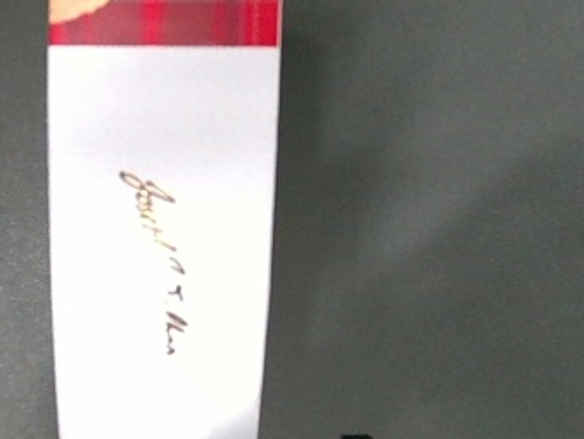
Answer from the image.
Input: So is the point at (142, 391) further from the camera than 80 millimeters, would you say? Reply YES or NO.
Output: YES.
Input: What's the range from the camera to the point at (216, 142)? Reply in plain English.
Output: 121 millimeters.
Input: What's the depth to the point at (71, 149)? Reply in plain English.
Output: I'd say 121 millimeters.
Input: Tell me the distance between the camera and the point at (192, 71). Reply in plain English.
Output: Close to 119 millimeters.
